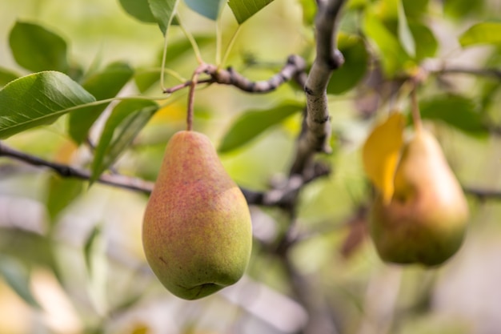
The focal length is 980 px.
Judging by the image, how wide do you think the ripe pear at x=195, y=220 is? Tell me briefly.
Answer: Something like 58 mm.
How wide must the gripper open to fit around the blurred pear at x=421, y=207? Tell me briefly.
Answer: Something like 60 mm.
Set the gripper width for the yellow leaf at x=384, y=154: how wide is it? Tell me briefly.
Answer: 24 mm
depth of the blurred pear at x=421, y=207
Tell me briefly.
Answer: 635 mm, roughly.
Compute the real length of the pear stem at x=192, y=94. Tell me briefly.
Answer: Somewhere around 39 mm.
